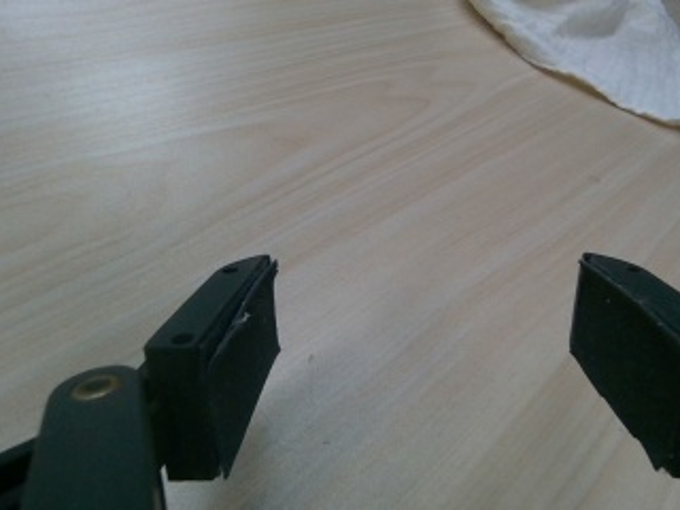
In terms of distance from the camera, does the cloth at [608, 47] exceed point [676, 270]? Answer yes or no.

yes

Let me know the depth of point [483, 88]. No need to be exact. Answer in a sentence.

Point [483, 88] appears at a camera distance of 26 centimeters.

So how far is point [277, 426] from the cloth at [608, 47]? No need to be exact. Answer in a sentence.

A string stretched from point [277, 426] to the cloth at [608, 47] would measure 37 centimeters.

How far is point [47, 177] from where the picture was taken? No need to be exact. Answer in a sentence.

From the viewpoint of this photo, point [47, 177] is 16 centimeters away.

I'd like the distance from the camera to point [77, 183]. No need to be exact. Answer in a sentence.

The range from the camera to point [77, 183] is 16 centimeters.

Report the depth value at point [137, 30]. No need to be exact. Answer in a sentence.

Measured from the camera, point [137, 30] is 23 centimeters away.

